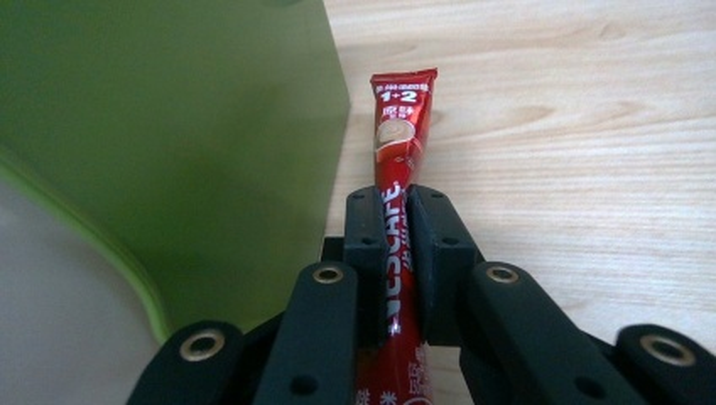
(1) Looking at this photo, what's the depth of the point at (529,280)? Measure in inches.
Solution: 2.7
(2) Guess how far the point at (314,218) is from the lens. Measure in inches.
Solution: 5.8
(3) distance camera the point at (309,358)
Measure in inches.
Solution: 2.0
